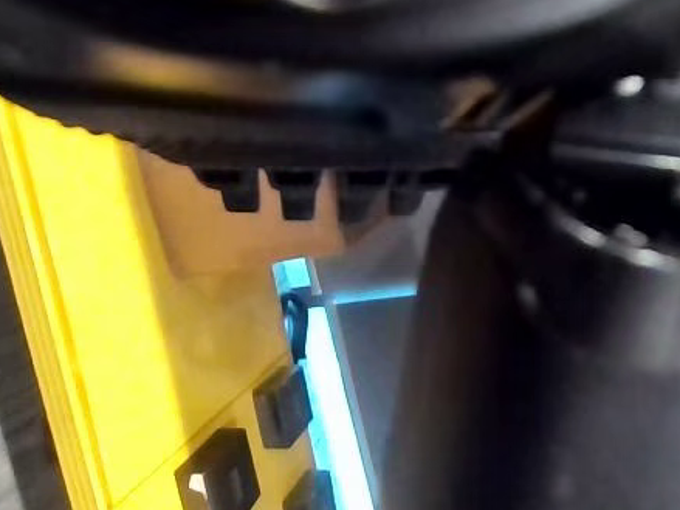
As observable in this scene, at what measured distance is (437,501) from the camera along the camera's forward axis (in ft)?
0.204

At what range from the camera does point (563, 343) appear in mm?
49

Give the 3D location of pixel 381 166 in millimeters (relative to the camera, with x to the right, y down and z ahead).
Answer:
(7, -15, 79)

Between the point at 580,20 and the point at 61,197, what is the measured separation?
2.066 feet

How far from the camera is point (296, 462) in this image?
0.942 metres

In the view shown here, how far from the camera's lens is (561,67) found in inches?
1.81

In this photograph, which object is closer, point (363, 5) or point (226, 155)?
point (363, 5)

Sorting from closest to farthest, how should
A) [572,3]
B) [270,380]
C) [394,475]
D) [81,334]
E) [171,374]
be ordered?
[572,3]
[394,475]
[81,334]
[171,374]
[270,380]

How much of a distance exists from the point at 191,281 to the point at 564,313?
0.750 m

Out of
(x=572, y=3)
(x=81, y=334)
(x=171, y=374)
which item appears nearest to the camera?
(x=572, y=3)

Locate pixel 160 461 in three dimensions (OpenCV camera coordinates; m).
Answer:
(-0.253, 0.290, 0.660)

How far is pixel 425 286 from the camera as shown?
7.3 centimetres

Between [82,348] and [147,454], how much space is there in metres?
0.184

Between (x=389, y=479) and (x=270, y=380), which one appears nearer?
(x=389, y=479)

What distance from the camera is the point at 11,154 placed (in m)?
0.507

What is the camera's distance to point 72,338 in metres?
0.554

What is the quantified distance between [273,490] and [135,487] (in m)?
0.315

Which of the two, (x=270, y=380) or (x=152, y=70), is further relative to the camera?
(x=270, y=380)

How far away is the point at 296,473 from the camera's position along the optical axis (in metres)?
0.940

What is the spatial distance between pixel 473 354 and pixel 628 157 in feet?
0.097

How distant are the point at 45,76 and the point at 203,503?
2.472ft

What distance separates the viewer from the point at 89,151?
0.597 meters

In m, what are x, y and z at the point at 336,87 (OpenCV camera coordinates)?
(0.000, -0.017, 0.046)
